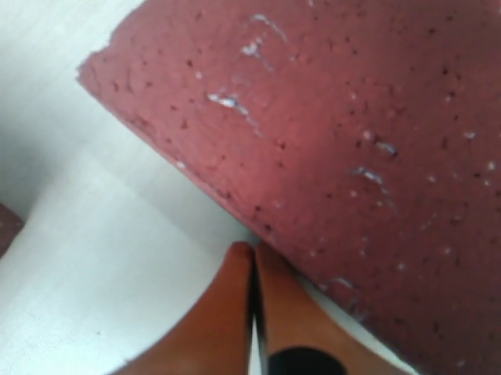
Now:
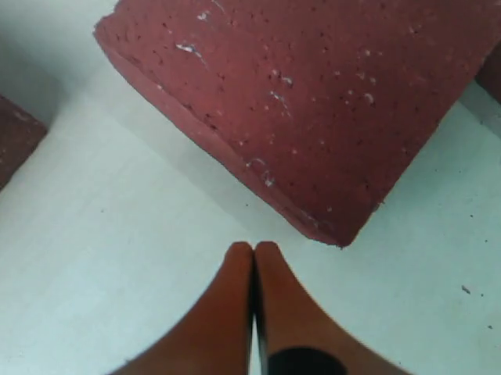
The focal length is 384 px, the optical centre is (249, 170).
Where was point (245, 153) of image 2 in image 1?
[319, 270]
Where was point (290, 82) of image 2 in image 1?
[391, 151]
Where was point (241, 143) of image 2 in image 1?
[313, 253]
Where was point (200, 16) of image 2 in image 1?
[246, 49]
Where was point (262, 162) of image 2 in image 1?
[348, 285]
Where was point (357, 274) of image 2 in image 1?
out of view
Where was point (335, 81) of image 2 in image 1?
[467, 148]
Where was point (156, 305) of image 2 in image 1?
out of view
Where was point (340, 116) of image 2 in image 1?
[476, 207]
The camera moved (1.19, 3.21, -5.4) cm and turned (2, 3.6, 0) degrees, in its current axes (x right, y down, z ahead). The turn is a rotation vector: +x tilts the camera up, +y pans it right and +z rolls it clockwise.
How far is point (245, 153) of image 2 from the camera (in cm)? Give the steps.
Match in image 1: (319, 270)
Lens distortion: small
Corrected for the turn = (319, 270) rotated by (-2, -3.6, 0) degrees = (295, 283)
Shift in y = 283 − 153 = 130 px
Pixels from centre = 283 − 170 = 113 px
Depth = (focal length × move down − pixels from centre × move ahead) ÷ shift = (384 × 3.21 − 113 × (-5.4)) ÷ 130 = (1232.64 − (-610.2)) ÷ 130 = 1842.84 ÷ 130 = 14.2 cm
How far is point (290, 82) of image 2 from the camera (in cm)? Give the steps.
Match in image 1: (391, 151)
Lens distortion: small
Corrected for the turn = (391, 151) rotated by (-2, -3.6, 0) degrees = (364, 165)
Shift in y = 165 − 82 = 83 px
Pixels from centre = 165 − 170 = -5 px
Depth = (focal length × move down − pixels from centre × move ahead) ÷ shift = (384 × 3.21 − (-5) × (-5.4)) ÷ 83 = (1232.64 − 27) ÷ 83 = 1205.64 ÷ 83 = 14.5 cm
